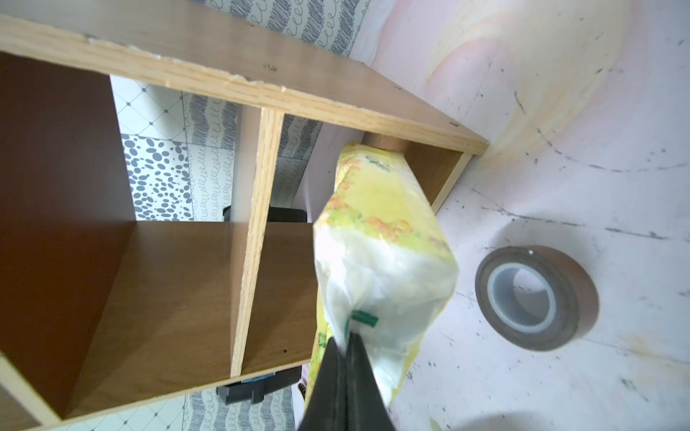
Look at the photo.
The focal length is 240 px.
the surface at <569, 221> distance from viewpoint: 14.7 cm
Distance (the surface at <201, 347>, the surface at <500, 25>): 43.2 cm
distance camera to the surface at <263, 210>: 15.5 cm
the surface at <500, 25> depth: 18.9 cm
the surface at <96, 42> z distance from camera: 8.8 cm
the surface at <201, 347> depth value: 29.8 cm
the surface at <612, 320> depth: 13.0 cm
